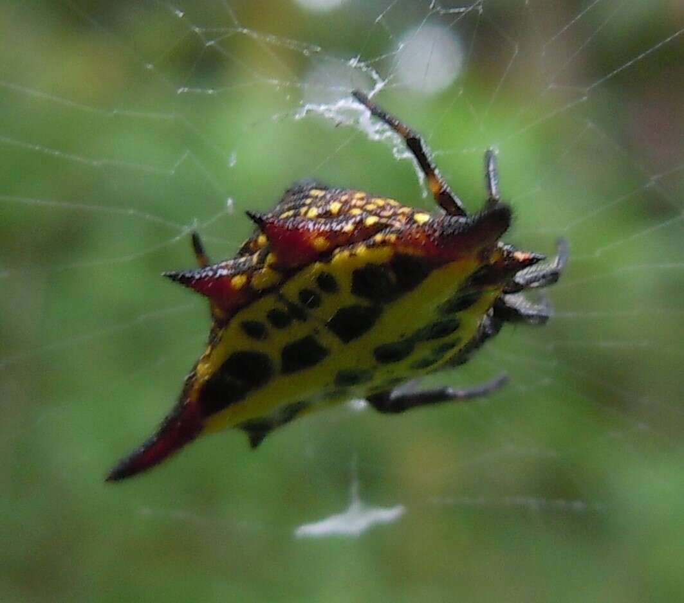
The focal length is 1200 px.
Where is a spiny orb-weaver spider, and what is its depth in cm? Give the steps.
Location: (350, 306)
Endpoints: (107, 477), (562, 241)
Span in pixels = √((562 - 107)² + (477 - 241)²) = 513 px
Physical span ≈ 1.3 cm
Depth = focal length × physical span / span in pixels = 1200 × 1.3 / 513 = 3.0 cm
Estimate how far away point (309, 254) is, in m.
0.029
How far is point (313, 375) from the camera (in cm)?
3.2
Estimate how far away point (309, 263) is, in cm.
2.9
